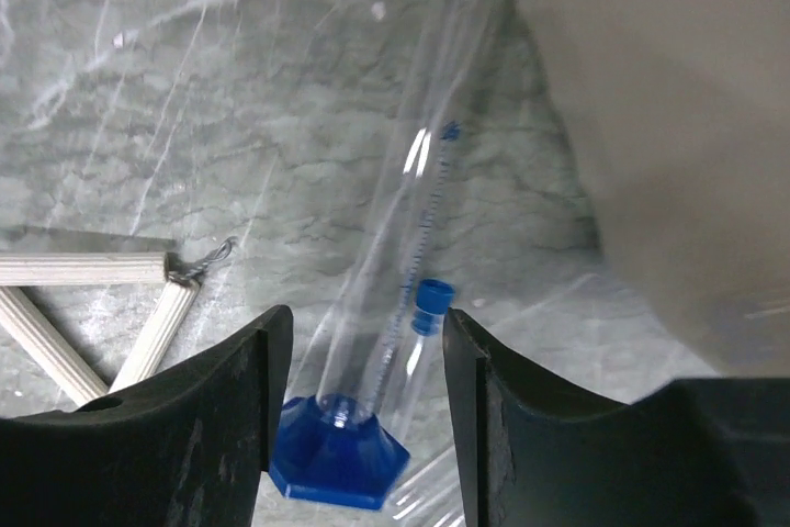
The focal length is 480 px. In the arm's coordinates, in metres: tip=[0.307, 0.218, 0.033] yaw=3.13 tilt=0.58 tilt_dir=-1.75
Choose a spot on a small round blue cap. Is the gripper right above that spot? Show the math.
Small round blue cap: pixel (433, 291)
Where the gripper would land: (362, 288)
Gap right in the picture ~ 0.026 m
Gap up in the picture ~ -0.001 m
Picture right, in the arm's axes = (cos(yaw), sin(yaw)) = (cos(3.13), sin(3.13)) = (-1.000, 0.012)
Picture up, in the arm's axes = (-sin(yaw), cos(yaw)) = (-0.012, -1.000)
Move = gap right * picture right + gap up * picture up = 0.026 * (-1.000, 0.012) + (-0.001) * (-0.012, -1.000) = (-0.026, 0.001) m
Goal = tip + move = (0.307, 0.218) + (-0.026, 0.001) = (0.281, 0.219) m
Length of the move = sqrt((-0.026)**2 + 0.001**2) = 0.026 m
Lined up (within 0.02 m)? 0.026 >= 0.02, so no
